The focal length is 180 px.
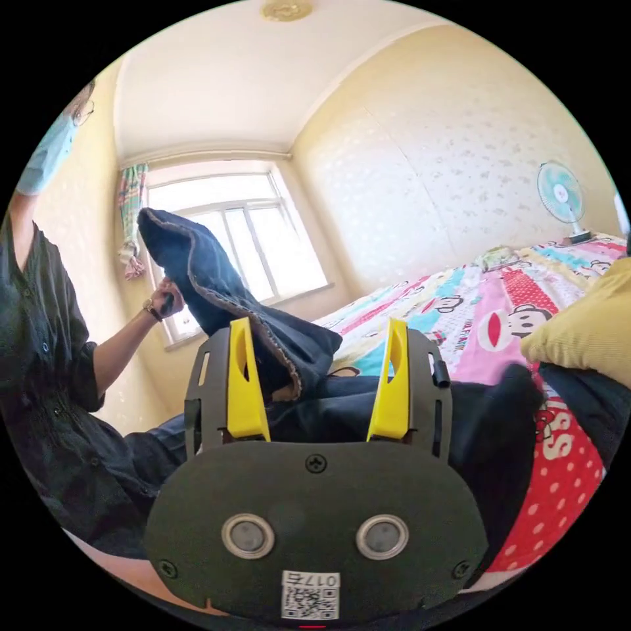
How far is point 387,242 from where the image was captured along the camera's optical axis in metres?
1.658

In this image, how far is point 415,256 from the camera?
1476 millimetres

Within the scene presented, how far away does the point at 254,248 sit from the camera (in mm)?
2019

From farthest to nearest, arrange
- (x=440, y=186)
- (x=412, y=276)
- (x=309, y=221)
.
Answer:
(x=309, y=221), (x=412, y=276), (x=440, y=186)

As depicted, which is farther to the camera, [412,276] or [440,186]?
[412,276]

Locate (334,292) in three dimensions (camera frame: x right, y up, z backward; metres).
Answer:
(0.243, 0.345, -2.181)

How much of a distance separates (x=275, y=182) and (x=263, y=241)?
1.042 m

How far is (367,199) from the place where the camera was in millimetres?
1631

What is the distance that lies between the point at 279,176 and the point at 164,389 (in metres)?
2.911

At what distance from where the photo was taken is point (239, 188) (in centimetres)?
198.9

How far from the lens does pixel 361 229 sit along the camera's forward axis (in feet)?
6.006

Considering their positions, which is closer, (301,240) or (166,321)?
(166,321)

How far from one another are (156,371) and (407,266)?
249.0 cm

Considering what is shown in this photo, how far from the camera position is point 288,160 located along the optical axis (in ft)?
7.055

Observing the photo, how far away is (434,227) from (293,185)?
6.327ft

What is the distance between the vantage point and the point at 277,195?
222.7 cm

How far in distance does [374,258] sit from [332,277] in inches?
22.45

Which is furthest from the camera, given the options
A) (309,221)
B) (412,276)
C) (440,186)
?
(309,221)

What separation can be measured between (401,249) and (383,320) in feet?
4.058

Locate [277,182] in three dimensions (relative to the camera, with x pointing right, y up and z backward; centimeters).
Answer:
(-54.3, 200.3, -217.7)

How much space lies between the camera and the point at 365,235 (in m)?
1.831

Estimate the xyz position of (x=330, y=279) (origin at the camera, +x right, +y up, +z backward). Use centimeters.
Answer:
(19.0, 51.6, -218.9)
